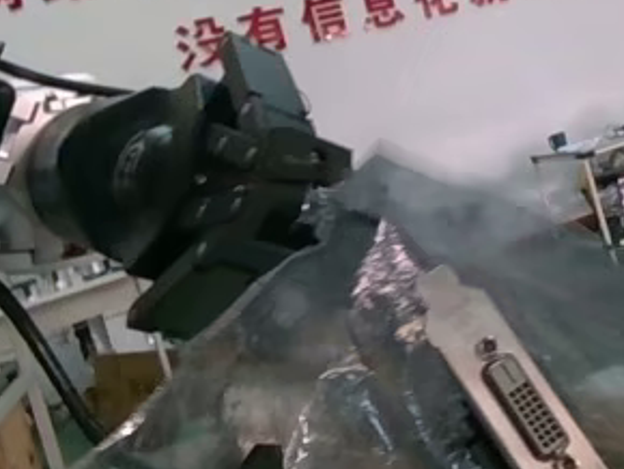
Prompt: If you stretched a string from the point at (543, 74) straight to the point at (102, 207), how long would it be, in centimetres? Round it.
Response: 501 cm

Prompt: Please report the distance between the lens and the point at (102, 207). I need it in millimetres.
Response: 357 mm

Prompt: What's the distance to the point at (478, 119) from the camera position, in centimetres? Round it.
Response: 497 cm

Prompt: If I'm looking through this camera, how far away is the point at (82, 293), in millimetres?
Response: 3227 mm

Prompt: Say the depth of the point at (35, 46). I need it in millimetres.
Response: 4543 mm

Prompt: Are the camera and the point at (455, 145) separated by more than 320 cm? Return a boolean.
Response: true

